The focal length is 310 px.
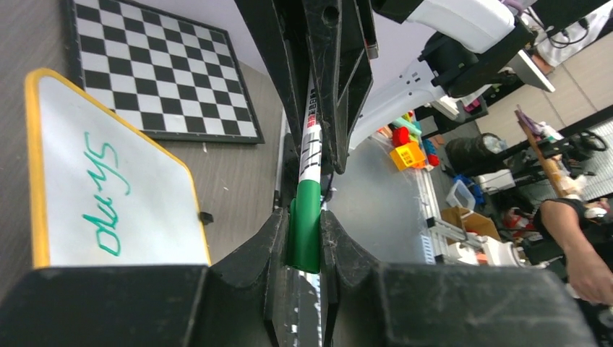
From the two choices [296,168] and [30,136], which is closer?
[30,136]

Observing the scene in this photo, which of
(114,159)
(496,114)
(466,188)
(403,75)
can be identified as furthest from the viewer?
(496,114)

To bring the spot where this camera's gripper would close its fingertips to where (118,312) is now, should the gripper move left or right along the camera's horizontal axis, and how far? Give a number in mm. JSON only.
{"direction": "left", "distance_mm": 16}

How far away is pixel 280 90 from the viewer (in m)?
0.17

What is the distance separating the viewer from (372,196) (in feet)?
2.68

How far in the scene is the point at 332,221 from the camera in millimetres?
118

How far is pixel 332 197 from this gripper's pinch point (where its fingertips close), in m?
0.57

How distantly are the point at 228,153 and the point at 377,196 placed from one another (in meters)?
0.42

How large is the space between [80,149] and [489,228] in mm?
2278

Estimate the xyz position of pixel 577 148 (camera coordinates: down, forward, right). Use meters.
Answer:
(-0.280, 3.217, 2.832)

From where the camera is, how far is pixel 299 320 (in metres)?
0.52

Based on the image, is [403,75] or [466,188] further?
[466,188]

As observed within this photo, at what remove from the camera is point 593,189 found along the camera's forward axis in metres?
3.07

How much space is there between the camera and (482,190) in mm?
3491

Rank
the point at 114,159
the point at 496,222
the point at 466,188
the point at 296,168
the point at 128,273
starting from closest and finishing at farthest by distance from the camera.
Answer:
1. the point at 128,273
2. the point at 114,159
3. the point at 296,168
4. the point at 466,188
5. the point at 496,222

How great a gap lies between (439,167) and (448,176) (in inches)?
5.74

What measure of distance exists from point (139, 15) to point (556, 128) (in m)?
4.54

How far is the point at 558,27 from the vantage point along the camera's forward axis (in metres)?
0.73

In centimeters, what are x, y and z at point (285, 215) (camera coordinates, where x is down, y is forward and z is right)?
(1.6, 12.7, -0.8)

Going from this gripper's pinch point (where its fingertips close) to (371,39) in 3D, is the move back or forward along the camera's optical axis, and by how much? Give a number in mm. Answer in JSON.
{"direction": "forward", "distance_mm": 55}

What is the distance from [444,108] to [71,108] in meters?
1.44

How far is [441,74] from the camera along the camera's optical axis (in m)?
0.46

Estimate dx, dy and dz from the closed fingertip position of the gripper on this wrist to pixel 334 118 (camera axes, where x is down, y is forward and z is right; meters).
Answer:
(-0.048, 0.014, 0.017)

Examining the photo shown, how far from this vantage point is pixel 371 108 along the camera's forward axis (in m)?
0.53

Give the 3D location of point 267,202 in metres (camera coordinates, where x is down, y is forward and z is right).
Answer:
(0.051, 0.602, -0.073)

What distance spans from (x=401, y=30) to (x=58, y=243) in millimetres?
752

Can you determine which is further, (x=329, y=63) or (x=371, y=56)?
(x=371, y=56)
